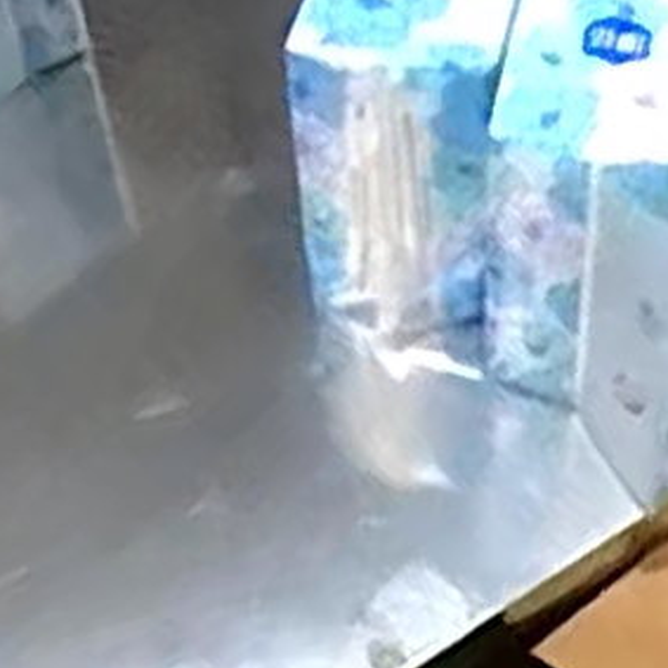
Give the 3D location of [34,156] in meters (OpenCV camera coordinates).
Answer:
(-0.179, -0.105, 0.908)

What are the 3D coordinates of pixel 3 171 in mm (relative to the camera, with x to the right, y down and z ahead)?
(-196, -96, 903)

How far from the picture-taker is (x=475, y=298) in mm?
701

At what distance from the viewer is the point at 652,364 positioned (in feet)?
2.120

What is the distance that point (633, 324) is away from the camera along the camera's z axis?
0.635 metres

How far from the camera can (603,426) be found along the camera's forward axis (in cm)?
67.8

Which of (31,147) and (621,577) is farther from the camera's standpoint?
(31,147)

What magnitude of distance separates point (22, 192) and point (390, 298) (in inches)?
12.38

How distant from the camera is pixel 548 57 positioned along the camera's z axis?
61.2 centimetres

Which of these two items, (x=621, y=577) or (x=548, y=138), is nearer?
(x=548, y=138)

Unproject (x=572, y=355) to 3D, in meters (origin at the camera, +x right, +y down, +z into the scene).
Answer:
(0.103, 0.009, 0.664)

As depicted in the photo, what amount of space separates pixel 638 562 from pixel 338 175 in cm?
21.7

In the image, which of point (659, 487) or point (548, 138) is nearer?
point (548, 138)

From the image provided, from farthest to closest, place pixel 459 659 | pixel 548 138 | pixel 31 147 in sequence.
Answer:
pixel 31 147
pixel 459 659
pixel 548 138

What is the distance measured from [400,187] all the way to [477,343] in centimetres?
9.7

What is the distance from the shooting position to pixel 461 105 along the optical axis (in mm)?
622

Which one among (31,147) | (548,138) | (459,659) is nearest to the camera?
(548,138)

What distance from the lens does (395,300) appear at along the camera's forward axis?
0.712 metres

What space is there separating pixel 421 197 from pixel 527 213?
7.1cm

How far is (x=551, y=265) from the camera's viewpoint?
0.629m

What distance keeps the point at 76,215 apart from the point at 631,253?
1.534 feet

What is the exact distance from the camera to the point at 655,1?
0.626m

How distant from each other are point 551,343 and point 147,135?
0.988m
